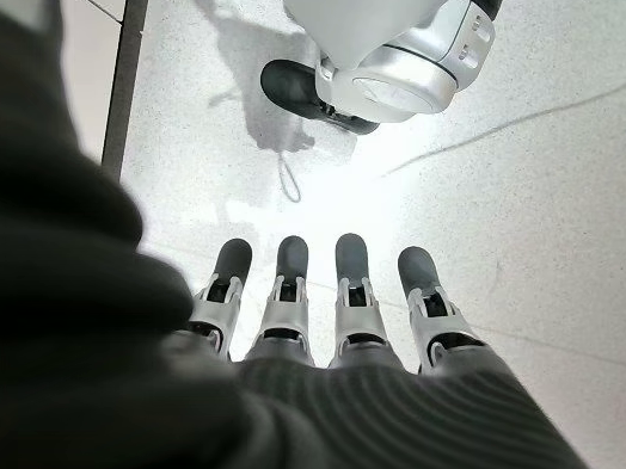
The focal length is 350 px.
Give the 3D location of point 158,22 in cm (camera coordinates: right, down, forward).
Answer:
(-21.8, -29.8, 50.1)

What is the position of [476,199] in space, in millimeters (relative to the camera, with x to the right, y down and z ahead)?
(243, -52, 551)

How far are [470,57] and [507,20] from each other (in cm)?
38.6

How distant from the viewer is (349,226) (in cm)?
55.3

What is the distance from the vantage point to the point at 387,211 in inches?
21.73

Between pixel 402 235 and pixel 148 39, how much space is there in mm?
465

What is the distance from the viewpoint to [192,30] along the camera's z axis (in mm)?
506

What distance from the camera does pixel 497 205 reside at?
552 millimetres

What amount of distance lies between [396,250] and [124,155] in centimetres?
43.6

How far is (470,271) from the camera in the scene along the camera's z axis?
0.564 meters

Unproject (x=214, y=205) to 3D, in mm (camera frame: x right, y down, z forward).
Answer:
(-153, -45, 541)

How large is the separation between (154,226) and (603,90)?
26.94 inches

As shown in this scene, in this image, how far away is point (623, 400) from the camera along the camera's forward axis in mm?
589

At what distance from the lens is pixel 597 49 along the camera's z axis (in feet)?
1.714

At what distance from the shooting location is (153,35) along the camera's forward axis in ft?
1.648

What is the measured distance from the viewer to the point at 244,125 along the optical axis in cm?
52.8

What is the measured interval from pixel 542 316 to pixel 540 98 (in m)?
0.327

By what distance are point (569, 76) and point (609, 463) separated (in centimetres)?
63.8
